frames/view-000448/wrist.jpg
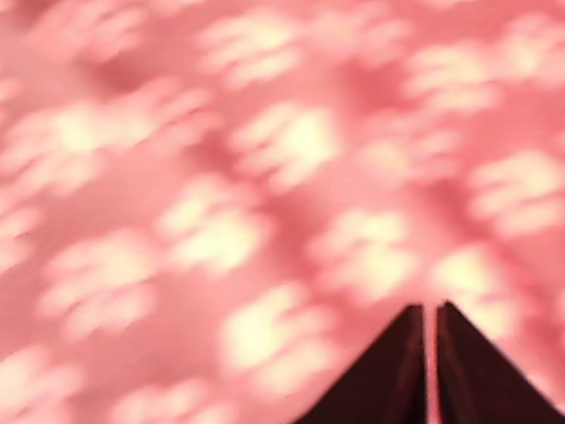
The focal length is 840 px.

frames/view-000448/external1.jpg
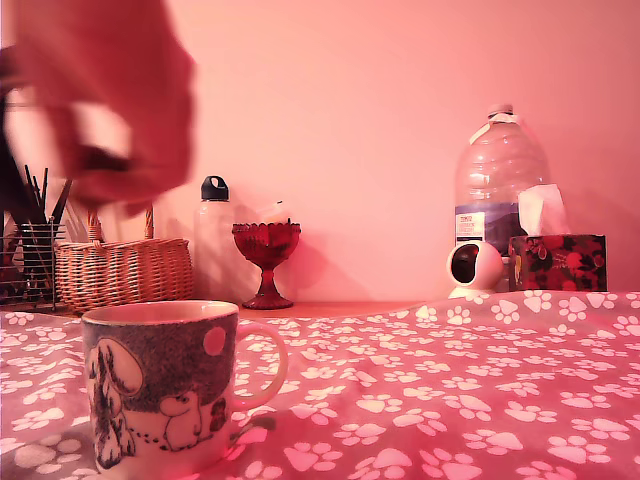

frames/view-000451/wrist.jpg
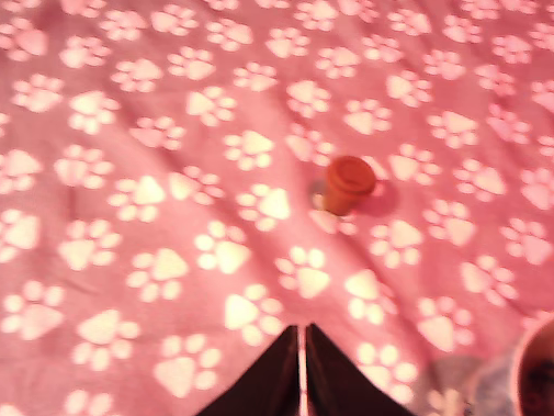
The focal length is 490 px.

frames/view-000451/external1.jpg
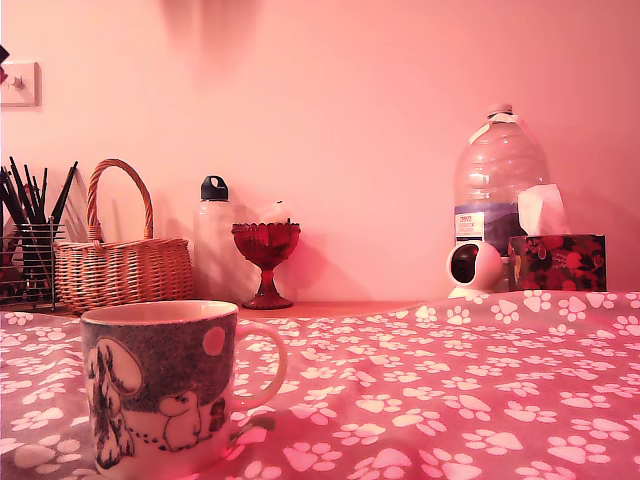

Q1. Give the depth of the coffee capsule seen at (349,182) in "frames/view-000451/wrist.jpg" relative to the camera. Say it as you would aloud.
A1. Twenty-eight centimetres

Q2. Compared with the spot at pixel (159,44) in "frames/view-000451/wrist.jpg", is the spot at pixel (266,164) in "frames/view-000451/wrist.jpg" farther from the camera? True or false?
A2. False

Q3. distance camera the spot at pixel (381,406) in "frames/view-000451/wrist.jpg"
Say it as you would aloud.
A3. Eight centimetres

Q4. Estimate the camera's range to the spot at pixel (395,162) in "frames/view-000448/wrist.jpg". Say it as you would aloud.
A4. Twenty-nine centimetres

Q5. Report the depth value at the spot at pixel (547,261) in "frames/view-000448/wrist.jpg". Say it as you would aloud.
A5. Twenty-eight centimetres

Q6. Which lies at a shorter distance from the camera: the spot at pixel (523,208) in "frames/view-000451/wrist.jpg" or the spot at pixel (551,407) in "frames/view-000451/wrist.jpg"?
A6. The spot at pixel (551,407) in "frames/view-000451/wrist.jpg"

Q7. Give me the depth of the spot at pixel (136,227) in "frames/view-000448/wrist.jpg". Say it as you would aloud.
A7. Twenty-nine centimetres

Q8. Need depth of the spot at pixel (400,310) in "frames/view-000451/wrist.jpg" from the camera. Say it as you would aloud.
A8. Twenty-eight centimetres

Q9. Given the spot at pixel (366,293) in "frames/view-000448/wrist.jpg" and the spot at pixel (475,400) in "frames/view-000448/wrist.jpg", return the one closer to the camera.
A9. The spot at pixel (475,400) in "frames/view-000448/wrist.jpg"

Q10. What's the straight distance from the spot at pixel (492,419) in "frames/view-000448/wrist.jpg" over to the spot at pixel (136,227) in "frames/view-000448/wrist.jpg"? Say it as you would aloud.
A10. Twenty-one centimetres

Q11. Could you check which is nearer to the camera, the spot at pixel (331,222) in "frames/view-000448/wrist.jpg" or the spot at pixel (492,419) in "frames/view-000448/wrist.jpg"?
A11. The spot at pixel (492,419) in "frames/view-000448/wrist.jpg"

